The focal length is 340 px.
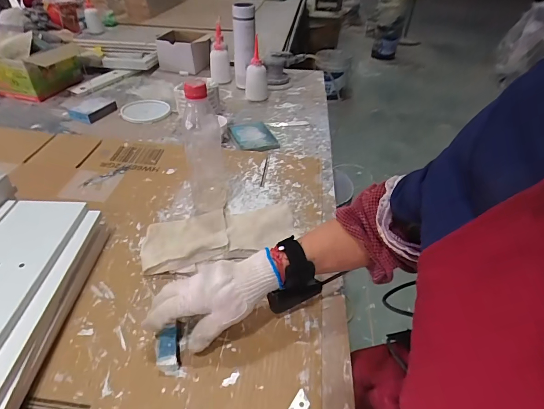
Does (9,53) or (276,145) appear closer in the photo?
(276,145)

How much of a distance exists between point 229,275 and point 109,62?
3.332 ft

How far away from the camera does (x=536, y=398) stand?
15.2cm

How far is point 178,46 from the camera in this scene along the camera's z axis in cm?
107.7

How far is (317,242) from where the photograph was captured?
0.402m

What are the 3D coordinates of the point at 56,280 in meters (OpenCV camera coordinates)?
(-0.281, 0.099, 0.436)

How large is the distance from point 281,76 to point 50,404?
98.9cm

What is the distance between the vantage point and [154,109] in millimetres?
910

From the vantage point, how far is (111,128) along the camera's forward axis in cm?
83.3

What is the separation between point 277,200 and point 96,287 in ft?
1.069

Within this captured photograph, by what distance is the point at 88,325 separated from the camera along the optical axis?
425 millimetres

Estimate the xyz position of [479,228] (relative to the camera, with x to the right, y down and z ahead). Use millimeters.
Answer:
(117, 14, 189)

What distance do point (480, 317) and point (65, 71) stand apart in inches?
44.32

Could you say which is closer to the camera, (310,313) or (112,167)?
(310,313)

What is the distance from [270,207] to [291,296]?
0.654 ft

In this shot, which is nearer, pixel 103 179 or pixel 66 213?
pixel 66 213

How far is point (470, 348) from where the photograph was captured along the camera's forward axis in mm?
186

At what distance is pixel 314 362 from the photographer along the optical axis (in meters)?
0.398

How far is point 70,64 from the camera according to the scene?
94.8 cm

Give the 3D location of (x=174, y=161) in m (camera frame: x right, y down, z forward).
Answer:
(-0.206, -0.092, 0.711)

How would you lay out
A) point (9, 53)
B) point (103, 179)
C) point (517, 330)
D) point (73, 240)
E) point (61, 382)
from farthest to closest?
point (9, 53), point (103, 179), point (73, 240), point (61, 382), point (517, 330)

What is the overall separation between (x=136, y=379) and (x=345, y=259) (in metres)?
0.277

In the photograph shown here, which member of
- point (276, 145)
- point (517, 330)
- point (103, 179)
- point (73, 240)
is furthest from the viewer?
point (276, 145)
